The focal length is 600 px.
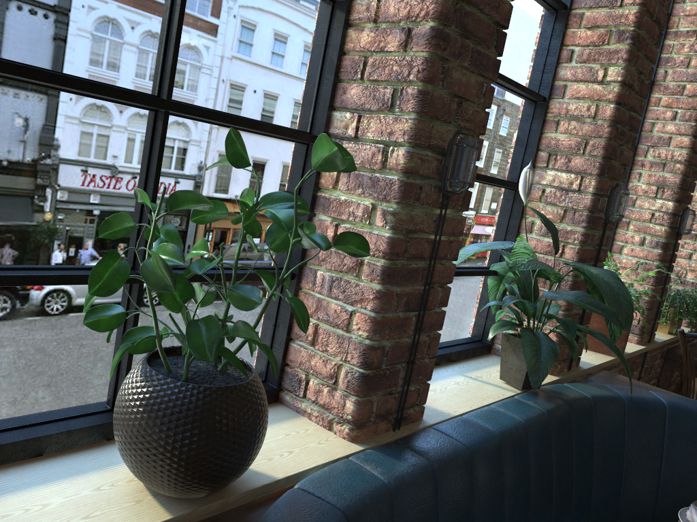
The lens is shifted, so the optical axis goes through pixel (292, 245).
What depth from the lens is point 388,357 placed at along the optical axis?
1414 millimetres

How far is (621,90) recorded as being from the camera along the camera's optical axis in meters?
2.13

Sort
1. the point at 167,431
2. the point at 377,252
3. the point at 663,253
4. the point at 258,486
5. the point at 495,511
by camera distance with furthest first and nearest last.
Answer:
the point at 663,253 > the point at 495,511 > the point at 377,252 > the point at 258,486 > the point at 167,431

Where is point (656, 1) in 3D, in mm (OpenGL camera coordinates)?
(1318, 886, -2170)

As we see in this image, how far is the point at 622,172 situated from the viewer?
2323mm

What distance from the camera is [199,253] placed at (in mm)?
1180

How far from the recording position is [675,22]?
3.07 metres

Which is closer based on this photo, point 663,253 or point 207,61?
point 207,61

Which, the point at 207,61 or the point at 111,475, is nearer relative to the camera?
the point at 111,475

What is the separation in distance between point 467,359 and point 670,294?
1979mm

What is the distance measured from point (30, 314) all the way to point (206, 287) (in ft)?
1.29

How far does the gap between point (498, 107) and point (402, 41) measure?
0.94 m

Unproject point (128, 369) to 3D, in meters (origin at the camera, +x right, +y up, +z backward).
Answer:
(-0.33, -0.25, -1.22)

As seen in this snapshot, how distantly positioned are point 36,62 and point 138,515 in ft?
2.51

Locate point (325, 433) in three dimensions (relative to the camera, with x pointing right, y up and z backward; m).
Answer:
(0.08, -0.44, -1.41)

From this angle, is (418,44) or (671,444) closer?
(418,44)

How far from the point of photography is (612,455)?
210 cm

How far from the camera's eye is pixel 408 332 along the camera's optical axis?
145 cm

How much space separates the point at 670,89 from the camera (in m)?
3.08

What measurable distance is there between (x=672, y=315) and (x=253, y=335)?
3.57 m

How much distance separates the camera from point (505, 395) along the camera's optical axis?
1935 millimetres

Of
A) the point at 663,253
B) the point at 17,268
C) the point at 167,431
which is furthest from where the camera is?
the point at 663,253

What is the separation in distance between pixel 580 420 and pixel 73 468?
1657 mm
